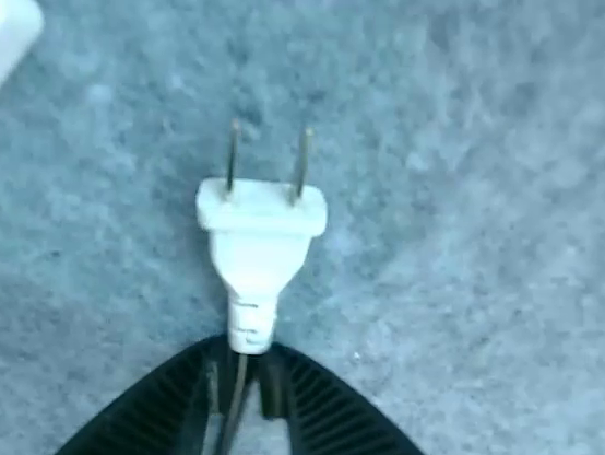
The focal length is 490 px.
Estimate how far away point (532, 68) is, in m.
0.091
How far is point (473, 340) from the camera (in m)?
0.118
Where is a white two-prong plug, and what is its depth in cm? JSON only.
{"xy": [261, 224], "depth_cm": 9.7}
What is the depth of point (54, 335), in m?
0.120
